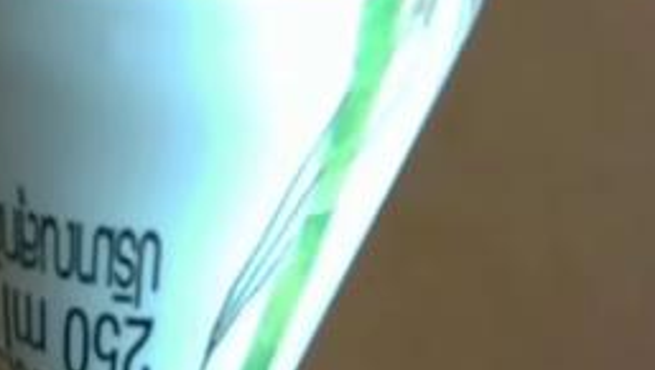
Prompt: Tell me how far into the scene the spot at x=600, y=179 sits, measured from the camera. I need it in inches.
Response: Approximately 10.5 in.

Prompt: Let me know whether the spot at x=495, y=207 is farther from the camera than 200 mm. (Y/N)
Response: Y

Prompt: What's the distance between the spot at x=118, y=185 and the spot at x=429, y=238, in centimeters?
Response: About 25.1 cm, straight-line.

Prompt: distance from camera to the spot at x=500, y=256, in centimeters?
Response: Roughly 30.1 cm from the viewpoint.

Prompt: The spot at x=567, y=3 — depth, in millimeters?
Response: Looks like 219 mm.

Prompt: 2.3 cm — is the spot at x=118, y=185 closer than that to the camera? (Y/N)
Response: N

